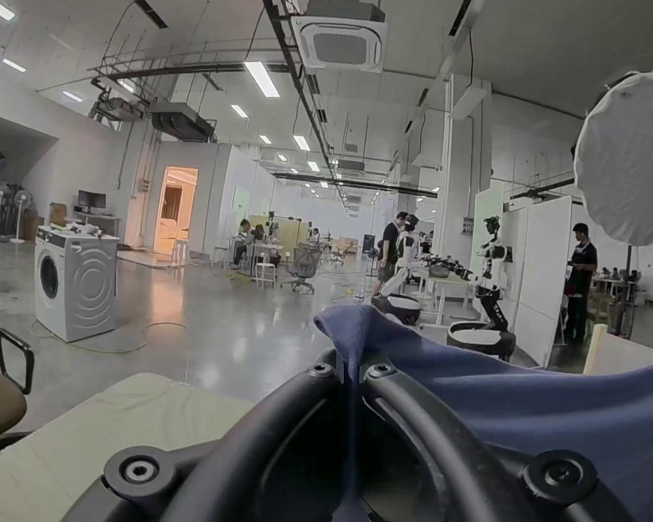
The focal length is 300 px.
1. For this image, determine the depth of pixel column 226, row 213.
The camera is 7.0 m from pixel column 226, row 213.
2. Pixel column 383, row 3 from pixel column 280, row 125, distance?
Around 4.5 m.
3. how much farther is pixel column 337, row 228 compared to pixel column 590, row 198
Something like 6.6 m.
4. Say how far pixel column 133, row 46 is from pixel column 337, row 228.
Roughly 7.3 m in a straight line.
